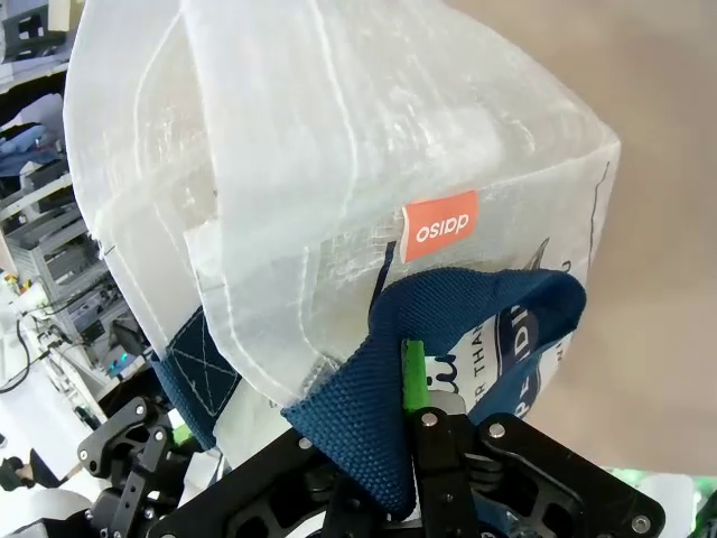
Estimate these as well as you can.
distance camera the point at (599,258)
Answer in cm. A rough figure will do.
It's roughly 30 centimetres from the lens.
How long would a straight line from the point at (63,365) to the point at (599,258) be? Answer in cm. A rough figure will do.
Approximately 272 centimetres.
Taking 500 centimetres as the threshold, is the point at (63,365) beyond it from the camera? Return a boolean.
false
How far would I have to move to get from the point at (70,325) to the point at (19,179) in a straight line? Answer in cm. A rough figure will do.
Close to 97 centimetres.
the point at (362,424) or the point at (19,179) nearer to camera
The point at (362,424) is nearer the lens.
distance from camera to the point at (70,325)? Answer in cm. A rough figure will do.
The camera is 200 centimetres from the point at (70,325).
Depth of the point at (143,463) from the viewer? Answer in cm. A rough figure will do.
Depth: 15 centimetres.
